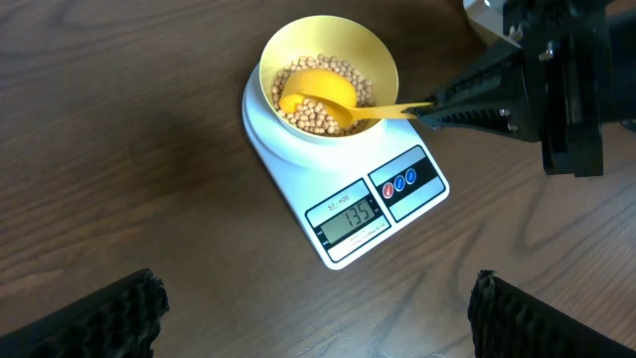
Q1. Along the line the hand is pointing, how far ahead of the fingertips does the display lie? No need to be exact.
A1. approximately 19 cm

Q2. Sideways adjustment for the white scale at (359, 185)? No need to be exact.
A2. right by 4 cm

Q3. Relative to the gripper's current aim, how far over and up or down is the pale yellow bowl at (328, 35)? No need to be exact.
A3. right by 1 cm, then up by 6 cm

Q4. From the tips of the fingers, how far forward along the approach axis is the pale yellow bowl? No need to be exact.
A4. approximately 26 cm

Q5. What is the remaining forward travel for the fingers to reach the white scale? No need to be exact.
A5. approximately 21 cm

